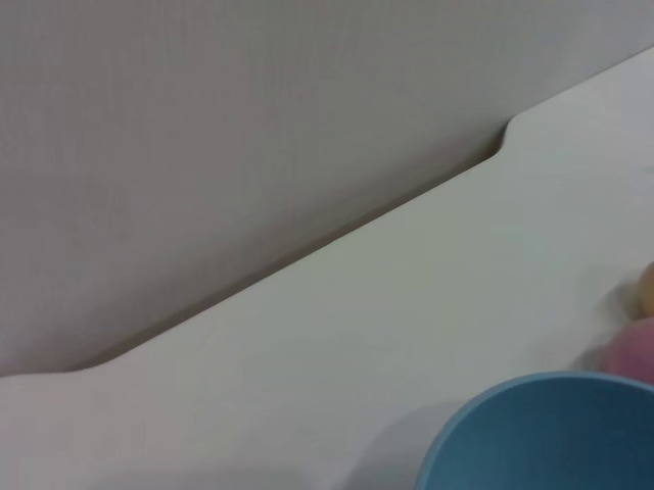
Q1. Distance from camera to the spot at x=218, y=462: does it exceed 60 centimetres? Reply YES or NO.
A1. NO

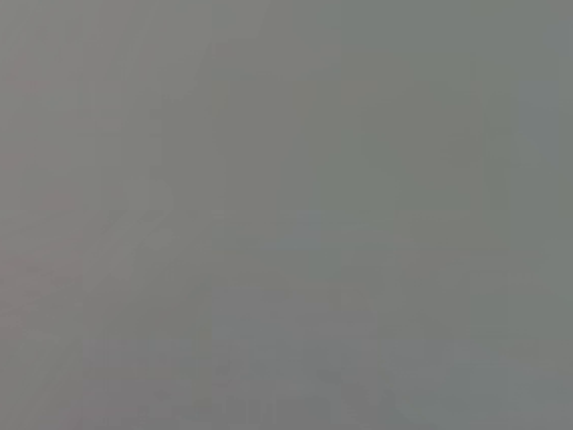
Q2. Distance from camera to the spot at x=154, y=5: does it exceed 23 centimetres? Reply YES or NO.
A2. YES

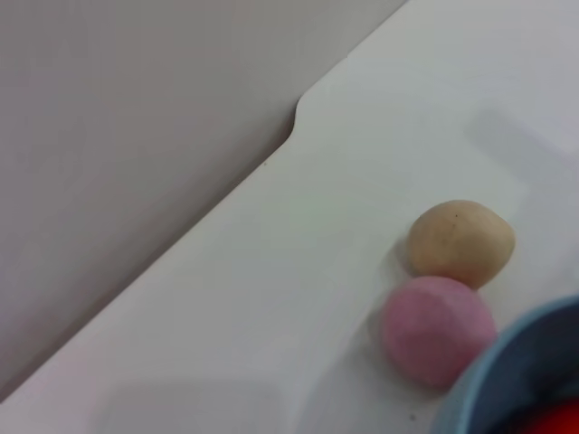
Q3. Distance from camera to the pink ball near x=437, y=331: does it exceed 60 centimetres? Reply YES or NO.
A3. NO

